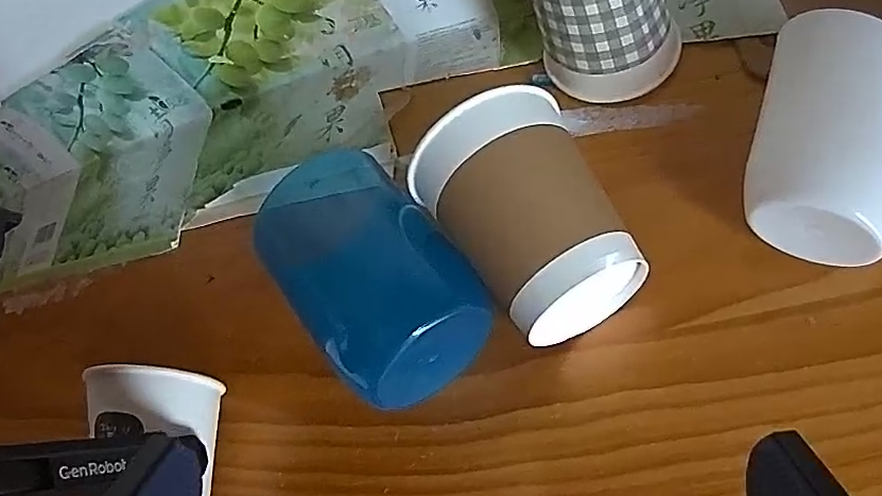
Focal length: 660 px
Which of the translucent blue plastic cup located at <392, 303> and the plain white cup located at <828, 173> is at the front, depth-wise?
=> That would be the plain white cup.
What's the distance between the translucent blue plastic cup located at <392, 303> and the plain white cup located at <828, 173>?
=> Roughly 16.2 centimeters in a straight line.
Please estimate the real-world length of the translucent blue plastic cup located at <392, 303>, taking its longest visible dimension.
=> 11.1 centimeters end to end.
